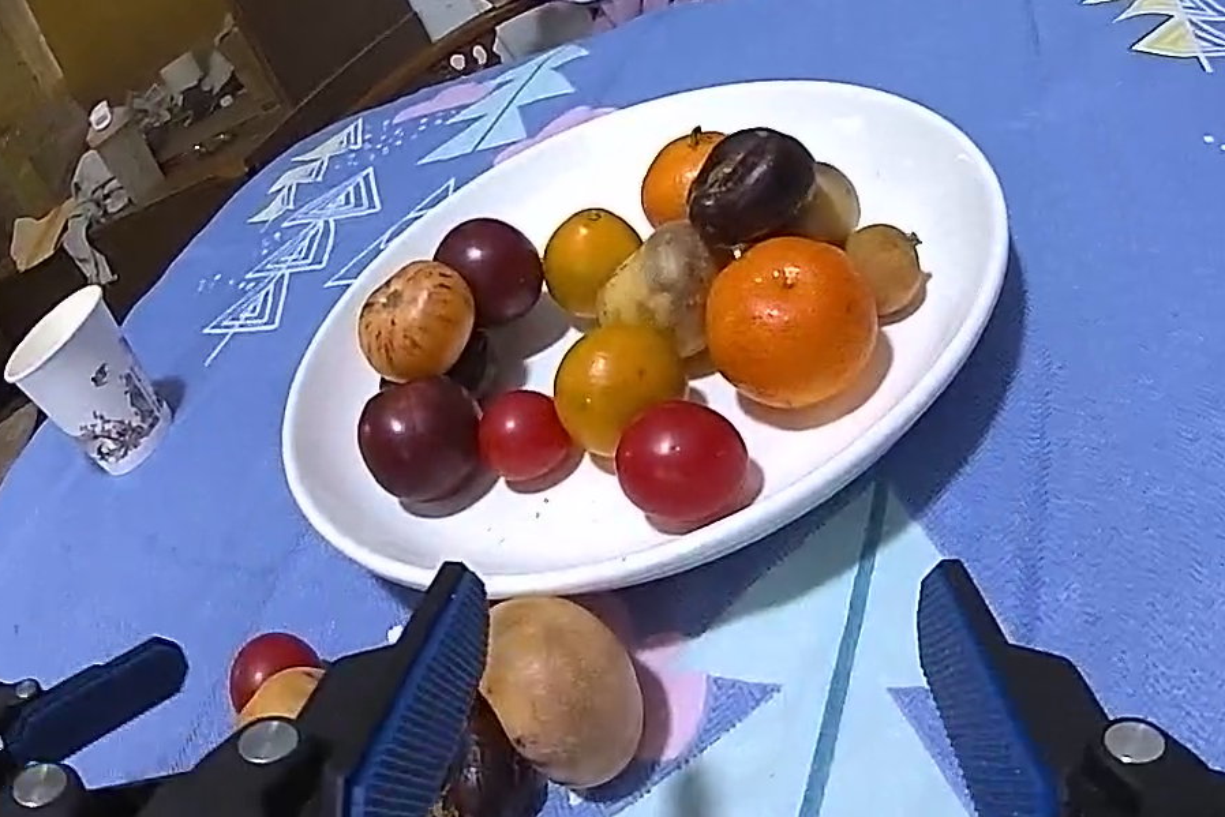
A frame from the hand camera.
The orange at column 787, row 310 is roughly 4.5 centimeters across.
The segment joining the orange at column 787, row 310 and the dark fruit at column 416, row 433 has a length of 11.3 centimeters.
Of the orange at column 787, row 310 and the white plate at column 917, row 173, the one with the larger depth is the white plate.
